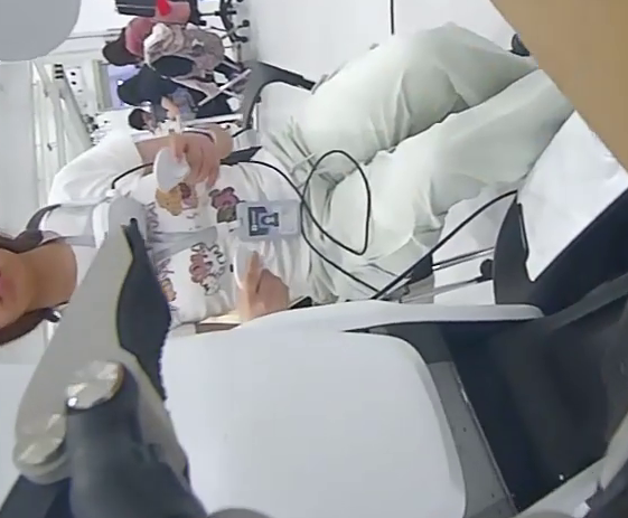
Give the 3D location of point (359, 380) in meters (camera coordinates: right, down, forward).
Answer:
(0.029, 0.084, 0.378)

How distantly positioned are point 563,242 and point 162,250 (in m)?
0.766

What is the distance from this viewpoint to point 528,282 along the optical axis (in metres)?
0.795

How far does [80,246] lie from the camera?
102.4 centimetres

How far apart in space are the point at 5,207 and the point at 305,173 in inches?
207.87

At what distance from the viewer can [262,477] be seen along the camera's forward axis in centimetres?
32.6

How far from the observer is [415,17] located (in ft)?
5.407

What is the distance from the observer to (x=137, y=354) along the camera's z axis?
0.103 metres

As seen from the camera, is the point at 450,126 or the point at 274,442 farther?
the point at 450,126

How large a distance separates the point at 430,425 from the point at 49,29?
0.443 metres

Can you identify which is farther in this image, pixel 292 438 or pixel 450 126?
pixel 450 126

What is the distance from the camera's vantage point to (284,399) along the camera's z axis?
35.5 cm

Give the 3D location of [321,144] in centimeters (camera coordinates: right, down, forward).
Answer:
(0.6, -20.6, 97.3)

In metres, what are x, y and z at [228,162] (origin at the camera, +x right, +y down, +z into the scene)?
(-0.178, -0.195, 1.115)

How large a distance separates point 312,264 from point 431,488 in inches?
27.71

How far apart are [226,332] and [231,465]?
0.090 metres

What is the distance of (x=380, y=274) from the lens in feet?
3.025

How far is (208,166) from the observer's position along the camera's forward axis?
111.2cm

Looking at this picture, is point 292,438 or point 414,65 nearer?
point 292,438

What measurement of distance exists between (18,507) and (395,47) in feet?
2.789

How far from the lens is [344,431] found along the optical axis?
35.3cm
